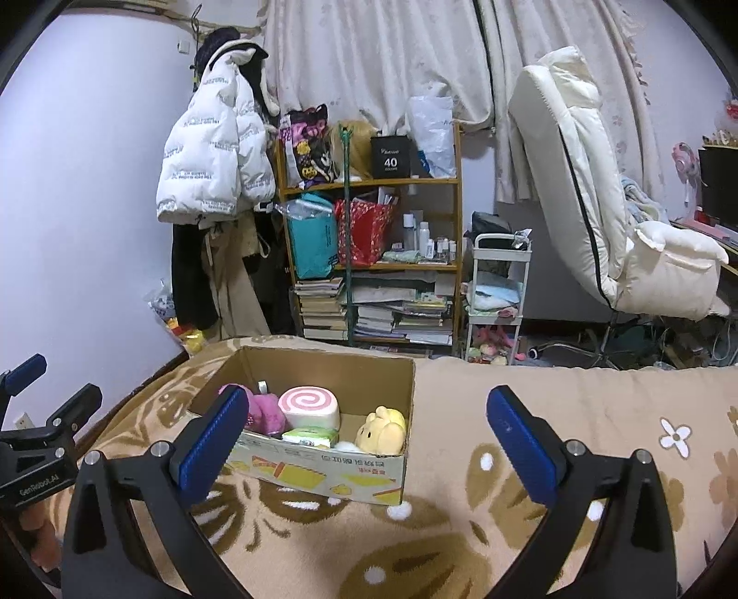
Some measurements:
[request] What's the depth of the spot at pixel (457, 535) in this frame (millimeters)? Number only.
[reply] 216
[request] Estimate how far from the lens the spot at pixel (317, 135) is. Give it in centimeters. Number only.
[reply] 93.8
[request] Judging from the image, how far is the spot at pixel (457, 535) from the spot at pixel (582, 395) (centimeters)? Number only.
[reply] 32.3
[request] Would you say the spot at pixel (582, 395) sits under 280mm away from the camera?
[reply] No
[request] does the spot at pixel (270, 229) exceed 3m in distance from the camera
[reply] No
